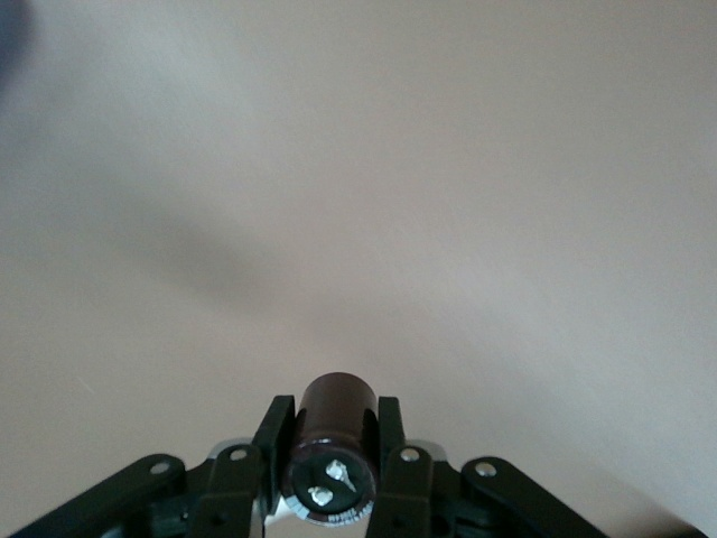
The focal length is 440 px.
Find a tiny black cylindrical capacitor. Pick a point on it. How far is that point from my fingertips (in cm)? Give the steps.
Where the fingertips would meet: pixel (334, 438), depth ≈ 16.4 cm
Tiny black cylindrical capacitor: pixel (329, 484), depth ≈ 12.6 cm
Ahead = object depth − fingertip depth = 12.6 − 16.4 = -3.8 cm
Right of the fingertips ≈ 0.1 cm
Down from the fingertips ≈ -0.1 cm
Distance = √(ahead² + right² + down²) = √((-3.8)² + 0.1² + (-0.1)²) = 3.8 cm
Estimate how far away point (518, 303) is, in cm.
29.4
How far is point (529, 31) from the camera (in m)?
0.271
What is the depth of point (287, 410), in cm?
14.9
